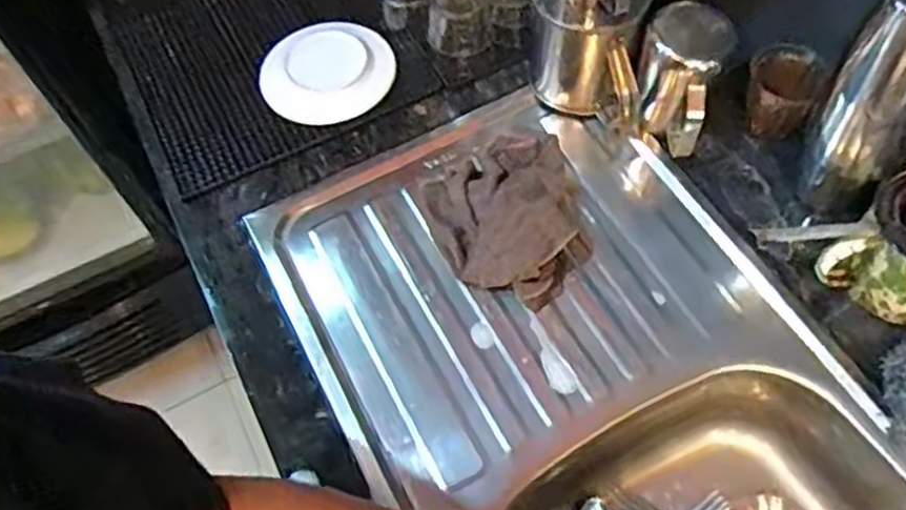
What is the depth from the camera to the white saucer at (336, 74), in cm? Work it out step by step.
Edges: (259, 74), (397, 74)
Real size parallel to the image plane ≈ 15.3 cm
Apparent size = 397 - 259 = 138 px
Focal length ≈ 760 px
Depth = focal length * real size / apparent size = 760 * 15.3 / 138 = 84.3 cm
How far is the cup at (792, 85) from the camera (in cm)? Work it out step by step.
Edges: (784, 43), (784, 137)
Real size parallel to the image plane ≈ 9.4 cm
Apparent size = 137 - 43 = 94 px
Depth = focal length * real size / apparent size = 760 * 9.4 / 94 = 76.0 cm
